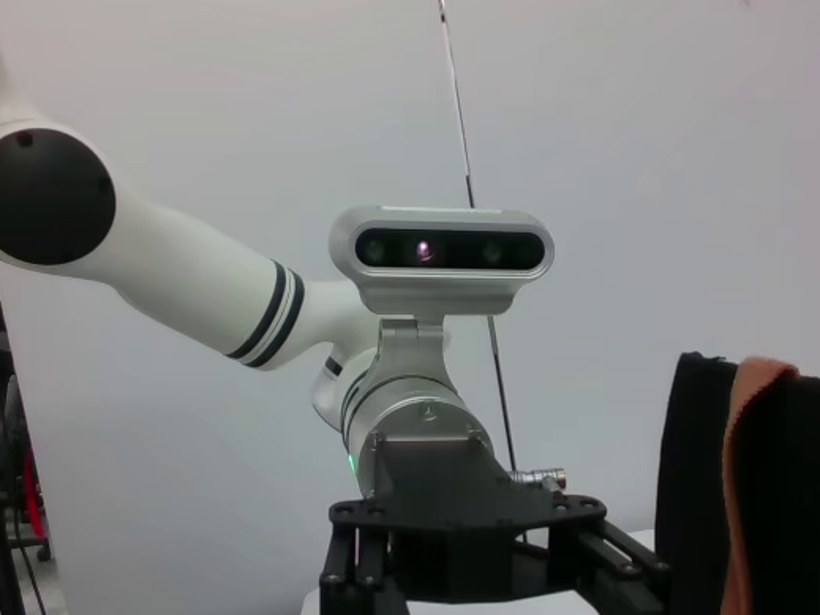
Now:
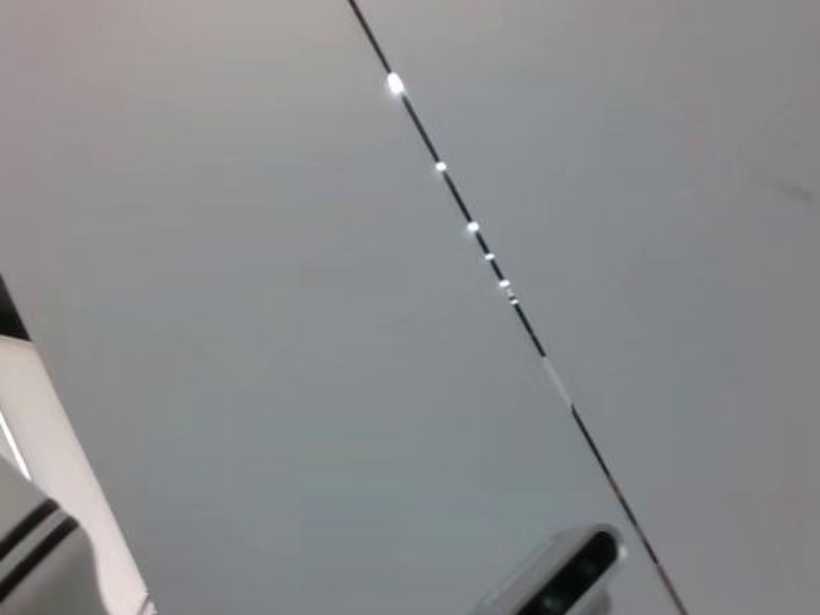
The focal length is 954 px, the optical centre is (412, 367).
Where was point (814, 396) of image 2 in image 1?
[675, 193]
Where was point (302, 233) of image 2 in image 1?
out of view
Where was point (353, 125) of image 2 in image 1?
out of view
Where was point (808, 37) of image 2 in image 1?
out of view
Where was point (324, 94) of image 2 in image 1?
out of view
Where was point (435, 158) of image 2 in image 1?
out of view
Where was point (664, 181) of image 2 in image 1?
out of view
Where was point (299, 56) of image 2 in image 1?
out of view
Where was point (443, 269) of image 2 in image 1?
out of view
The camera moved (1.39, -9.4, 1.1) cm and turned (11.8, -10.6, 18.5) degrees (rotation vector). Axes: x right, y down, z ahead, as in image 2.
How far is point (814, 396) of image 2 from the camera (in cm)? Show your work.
Same point in image 1: (675, 193)
Lens distortion: small
With the camera's turn undone = (675, 193) rotated by (-11.8, 10.6, -18.5) degrees = (823, 278)
Shift in y = 278 − 396 = -118 px
Pixels from centre = 278 − 367 = -89 px
Depth = (focal length × move down − pixels from centre × move ahead) / shift = (954 × (-9.4) − (-89) × 1.1) / (-118) = (-8967.6 − (-97.9)) / (-118) = -8869.7 / (-118) = 75.2 cm
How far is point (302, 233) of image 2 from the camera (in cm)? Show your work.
Same point in image 1: out of view, so can't triangulate
Depth ≈ 83.5 cm
